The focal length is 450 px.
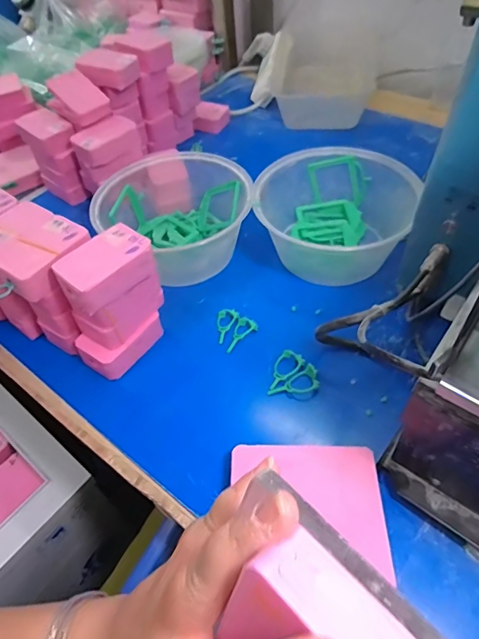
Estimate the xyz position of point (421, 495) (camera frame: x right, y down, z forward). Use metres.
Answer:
(0.125, 0.120, 0.319)

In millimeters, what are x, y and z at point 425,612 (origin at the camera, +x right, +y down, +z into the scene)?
(116, 182, 293)

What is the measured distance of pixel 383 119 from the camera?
63.7cm

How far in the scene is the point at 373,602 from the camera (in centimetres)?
13.4

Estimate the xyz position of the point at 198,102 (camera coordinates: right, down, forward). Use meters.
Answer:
(-0.060, -0.321, 0.641)

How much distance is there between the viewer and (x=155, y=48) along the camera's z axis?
54.1 centimetres

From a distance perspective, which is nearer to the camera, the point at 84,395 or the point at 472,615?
the point at 472,615

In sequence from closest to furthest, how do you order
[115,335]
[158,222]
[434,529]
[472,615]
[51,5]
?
1. [472,615]
2. [434,529]
3. [115,335]
4. [158,222]
5. [51,5]

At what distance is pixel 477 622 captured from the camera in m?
0.29

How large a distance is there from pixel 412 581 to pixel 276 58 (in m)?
0.69

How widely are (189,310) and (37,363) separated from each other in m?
0.16

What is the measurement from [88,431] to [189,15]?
2.552ft

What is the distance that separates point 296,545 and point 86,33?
955 millimetres

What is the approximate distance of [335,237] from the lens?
0.49 metres

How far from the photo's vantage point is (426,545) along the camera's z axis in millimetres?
314

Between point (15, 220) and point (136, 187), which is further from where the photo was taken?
point (136, 187)

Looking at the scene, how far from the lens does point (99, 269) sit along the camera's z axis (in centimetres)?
34.1

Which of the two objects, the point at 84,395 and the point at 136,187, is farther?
the point at 136,187

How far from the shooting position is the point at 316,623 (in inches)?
4.96

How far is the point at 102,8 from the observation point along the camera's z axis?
0.80m

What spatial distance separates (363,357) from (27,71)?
0.66 m

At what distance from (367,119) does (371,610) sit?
650mm

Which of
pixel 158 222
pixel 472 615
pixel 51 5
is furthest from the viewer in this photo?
pixel 51 5
